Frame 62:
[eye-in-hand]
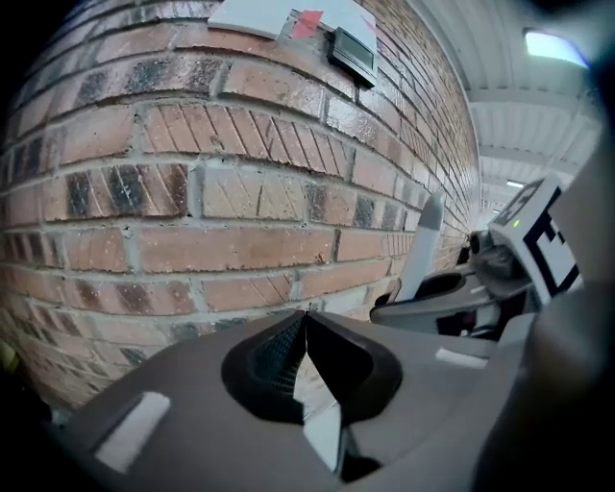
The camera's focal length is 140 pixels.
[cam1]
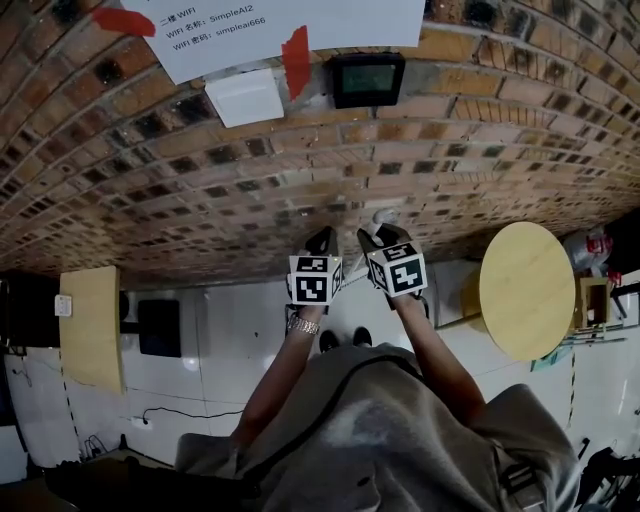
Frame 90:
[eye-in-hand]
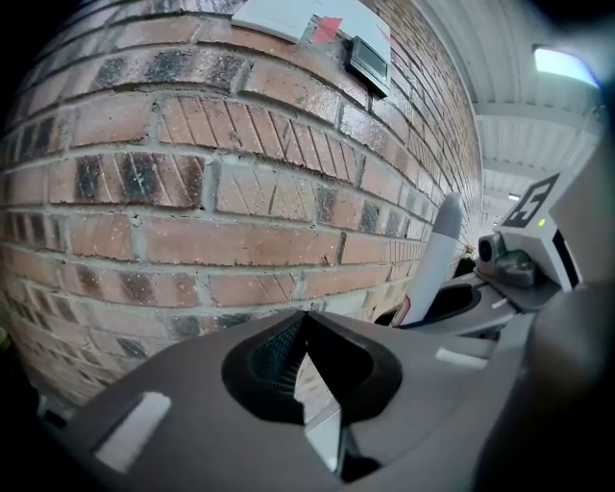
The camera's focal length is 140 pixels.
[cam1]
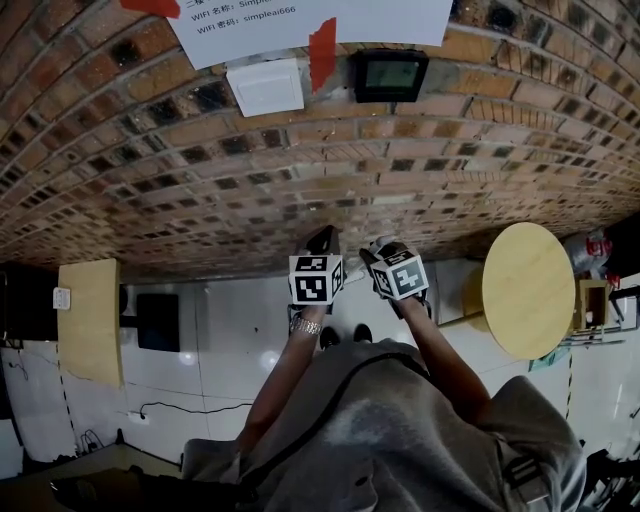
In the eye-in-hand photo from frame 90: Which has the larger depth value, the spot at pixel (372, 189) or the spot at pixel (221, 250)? spot at pixel (372, 189)
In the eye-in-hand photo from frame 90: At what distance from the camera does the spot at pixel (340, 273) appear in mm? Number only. 238
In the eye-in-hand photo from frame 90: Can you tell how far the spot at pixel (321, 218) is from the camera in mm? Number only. 187
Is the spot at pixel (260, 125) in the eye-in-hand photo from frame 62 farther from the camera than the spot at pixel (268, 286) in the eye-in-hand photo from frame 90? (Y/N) N.
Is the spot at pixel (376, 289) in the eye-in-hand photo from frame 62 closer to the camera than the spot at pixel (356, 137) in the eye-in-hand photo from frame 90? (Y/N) N.
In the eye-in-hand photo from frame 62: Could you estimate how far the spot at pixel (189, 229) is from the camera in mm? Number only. 119
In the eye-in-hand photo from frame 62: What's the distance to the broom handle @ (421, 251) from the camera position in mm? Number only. 105
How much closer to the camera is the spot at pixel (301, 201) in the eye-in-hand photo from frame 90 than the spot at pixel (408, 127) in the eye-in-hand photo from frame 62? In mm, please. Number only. 59
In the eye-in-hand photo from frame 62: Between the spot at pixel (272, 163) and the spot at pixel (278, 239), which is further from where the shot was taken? spot at pixel (278, 239)
